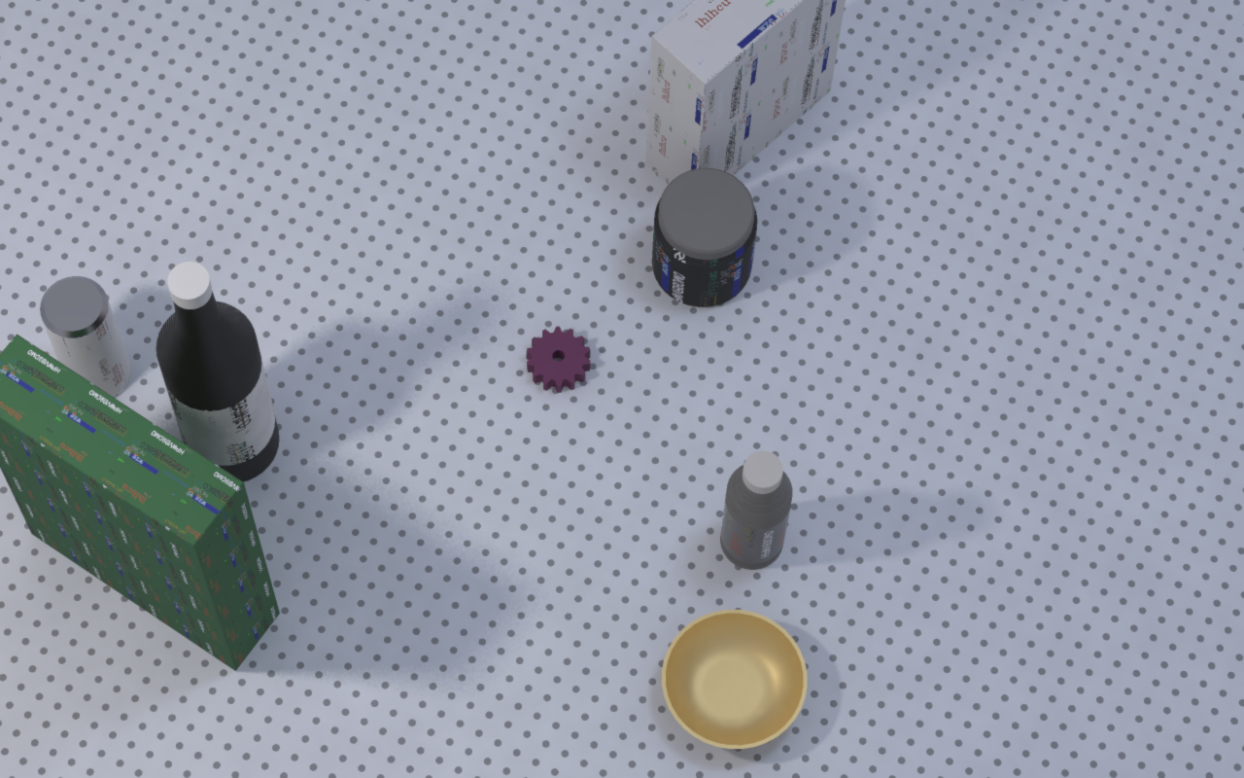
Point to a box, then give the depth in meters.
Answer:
(133,505), 2.075 meters

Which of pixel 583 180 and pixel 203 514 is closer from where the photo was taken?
pixel 203 514

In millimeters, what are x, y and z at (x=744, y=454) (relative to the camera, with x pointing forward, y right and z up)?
(2403, 100, -53)

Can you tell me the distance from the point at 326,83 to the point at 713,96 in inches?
15.20

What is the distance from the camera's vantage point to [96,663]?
91.48 inches

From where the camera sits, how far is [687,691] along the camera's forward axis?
2315 mm

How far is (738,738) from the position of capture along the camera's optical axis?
2294mm

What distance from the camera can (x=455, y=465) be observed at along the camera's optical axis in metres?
2.40

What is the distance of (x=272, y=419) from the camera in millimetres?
2348

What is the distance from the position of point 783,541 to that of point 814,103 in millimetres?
406

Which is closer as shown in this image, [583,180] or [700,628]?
[700,628]

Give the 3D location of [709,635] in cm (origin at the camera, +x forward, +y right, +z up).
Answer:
(232.7, 6.9, -19.4)

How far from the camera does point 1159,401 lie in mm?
2427

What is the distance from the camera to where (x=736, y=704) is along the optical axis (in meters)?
2.31

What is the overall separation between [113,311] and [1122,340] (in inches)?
32.82

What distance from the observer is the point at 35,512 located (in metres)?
2.29

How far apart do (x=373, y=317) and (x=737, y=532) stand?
1.213ft
